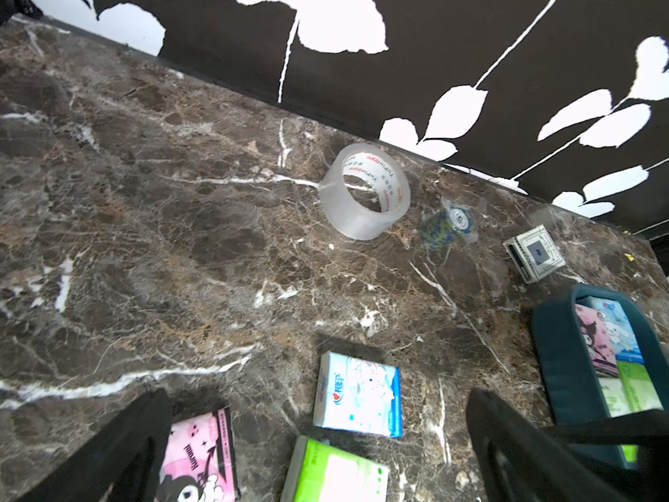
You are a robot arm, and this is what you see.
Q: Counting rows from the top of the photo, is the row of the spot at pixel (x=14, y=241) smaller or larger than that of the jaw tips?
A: Smaller.
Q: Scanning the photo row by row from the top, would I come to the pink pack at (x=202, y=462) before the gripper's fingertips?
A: No.
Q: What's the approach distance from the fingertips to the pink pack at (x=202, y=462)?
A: About 4.8 centimeters.
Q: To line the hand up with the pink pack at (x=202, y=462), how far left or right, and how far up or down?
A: 7.9 centimeters to the left / 12.1 centimeters down.
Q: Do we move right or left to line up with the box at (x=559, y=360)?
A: Right.
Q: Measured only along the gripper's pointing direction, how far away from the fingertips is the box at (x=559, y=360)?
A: About 19.0 centimeters.
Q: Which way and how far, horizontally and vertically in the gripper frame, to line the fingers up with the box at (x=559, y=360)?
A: 28.1 centimeters to the right / 19.4 centimeters down.
